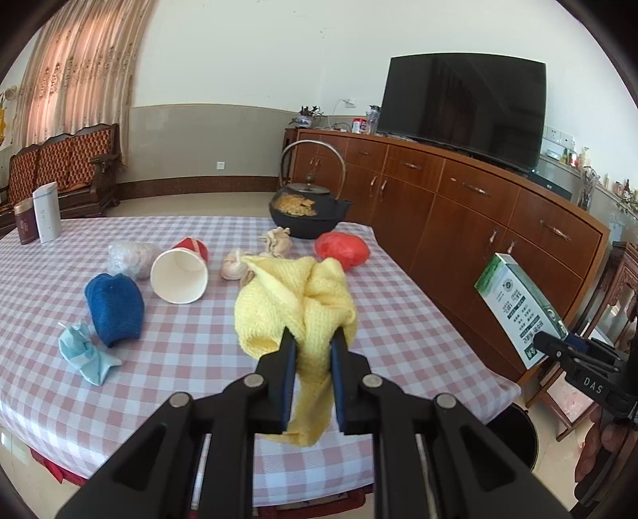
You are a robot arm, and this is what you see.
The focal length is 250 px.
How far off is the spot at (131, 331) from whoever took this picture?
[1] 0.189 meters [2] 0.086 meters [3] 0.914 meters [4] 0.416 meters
1
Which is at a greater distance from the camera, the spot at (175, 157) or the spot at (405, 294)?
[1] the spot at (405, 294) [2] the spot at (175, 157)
2
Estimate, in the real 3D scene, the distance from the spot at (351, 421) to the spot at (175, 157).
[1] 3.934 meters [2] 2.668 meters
2
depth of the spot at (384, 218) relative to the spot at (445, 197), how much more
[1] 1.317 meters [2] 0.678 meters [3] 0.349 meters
3
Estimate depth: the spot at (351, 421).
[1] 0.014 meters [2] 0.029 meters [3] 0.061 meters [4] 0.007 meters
3
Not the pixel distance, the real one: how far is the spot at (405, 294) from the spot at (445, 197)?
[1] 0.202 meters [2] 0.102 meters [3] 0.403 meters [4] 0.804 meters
4
